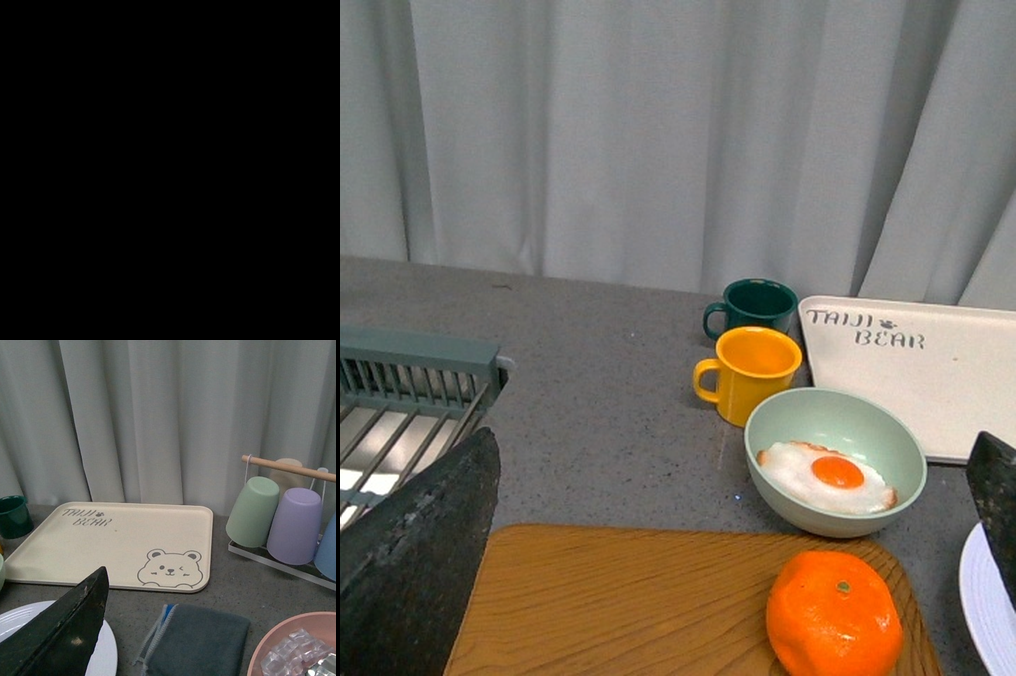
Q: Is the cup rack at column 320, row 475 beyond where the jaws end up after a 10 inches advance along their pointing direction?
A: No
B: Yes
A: B
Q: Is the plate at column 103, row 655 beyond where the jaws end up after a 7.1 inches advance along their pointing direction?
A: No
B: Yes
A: A
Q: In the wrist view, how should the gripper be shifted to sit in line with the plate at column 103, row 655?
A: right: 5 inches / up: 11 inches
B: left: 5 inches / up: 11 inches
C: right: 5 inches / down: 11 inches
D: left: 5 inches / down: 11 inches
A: D
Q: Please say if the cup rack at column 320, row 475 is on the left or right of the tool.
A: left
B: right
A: B
